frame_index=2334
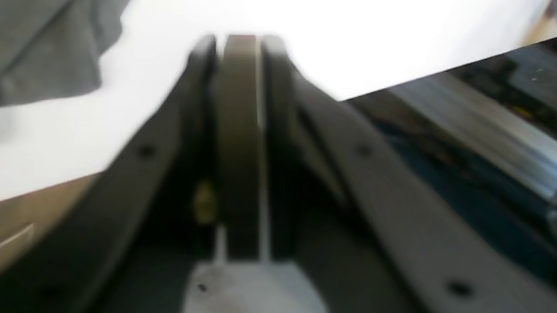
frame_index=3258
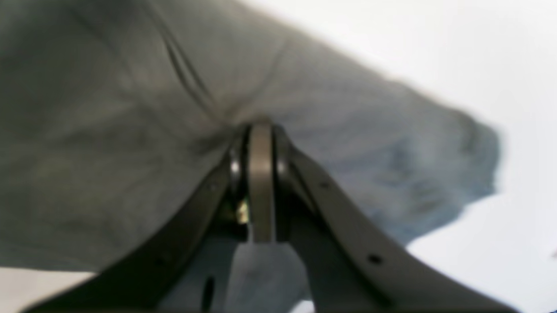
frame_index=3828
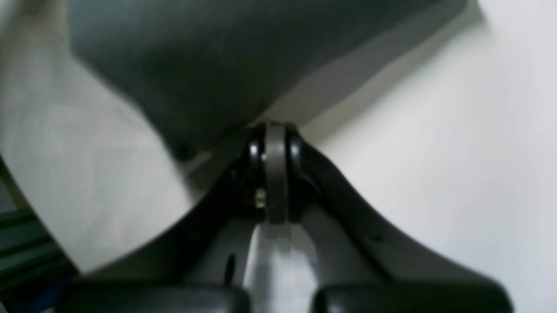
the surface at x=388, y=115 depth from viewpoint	0.11 m.
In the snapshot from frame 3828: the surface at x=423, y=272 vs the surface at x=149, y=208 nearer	The surface at x=423, y=272.
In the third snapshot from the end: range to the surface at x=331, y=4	0.35 m.
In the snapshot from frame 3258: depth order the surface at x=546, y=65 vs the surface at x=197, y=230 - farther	The surface at x=546, y=65.
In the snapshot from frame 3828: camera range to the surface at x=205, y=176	0.13 m.
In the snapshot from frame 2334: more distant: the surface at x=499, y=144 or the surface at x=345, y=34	The surface at x=499, y=144.
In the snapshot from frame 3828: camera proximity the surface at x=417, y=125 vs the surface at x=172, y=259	The surface at x=172, y=259.
